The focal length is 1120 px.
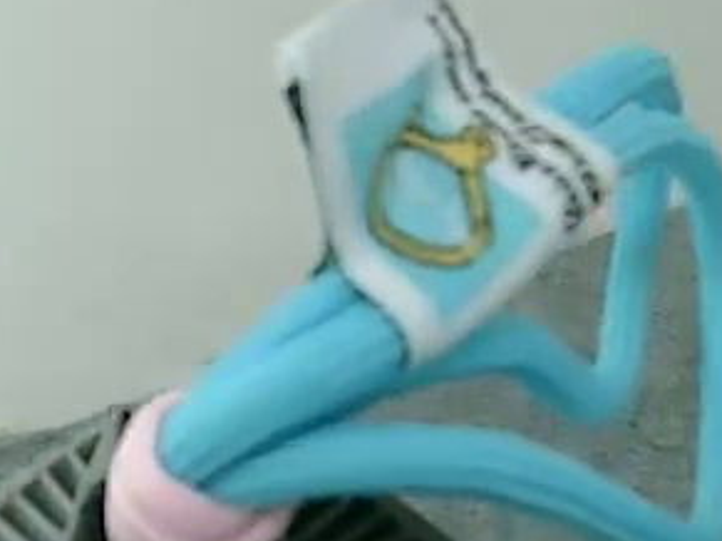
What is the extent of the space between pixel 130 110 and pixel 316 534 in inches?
15.28

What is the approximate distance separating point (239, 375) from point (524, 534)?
326 mm

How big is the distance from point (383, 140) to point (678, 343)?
1.377ft

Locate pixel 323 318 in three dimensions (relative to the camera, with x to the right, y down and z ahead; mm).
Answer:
(-3, 4, 97)

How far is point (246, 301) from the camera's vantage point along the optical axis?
0.54 meters

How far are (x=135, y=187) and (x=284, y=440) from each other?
400mm

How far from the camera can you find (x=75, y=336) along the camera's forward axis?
1.643ft

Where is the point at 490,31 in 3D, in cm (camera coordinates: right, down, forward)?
(6.1, -11.4, 53.9)

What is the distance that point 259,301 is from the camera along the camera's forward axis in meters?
0.54

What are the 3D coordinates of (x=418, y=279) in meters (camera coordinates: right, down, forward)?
(0.005, 0.001, 0.095)

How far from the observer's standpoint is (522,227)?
3.93 inches

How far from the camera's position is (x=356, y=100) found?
0.09 m

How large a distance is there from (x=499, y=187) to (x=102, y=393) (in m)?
0.44

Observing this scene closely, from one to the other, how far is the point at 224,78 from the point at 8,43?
9.4 cm

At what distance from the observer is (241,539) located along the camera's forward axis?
102mm

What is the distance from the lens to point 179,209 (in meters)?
0.50

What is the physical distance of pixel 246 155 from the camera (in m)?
0.50

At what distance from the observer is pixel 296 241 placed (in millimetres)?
534
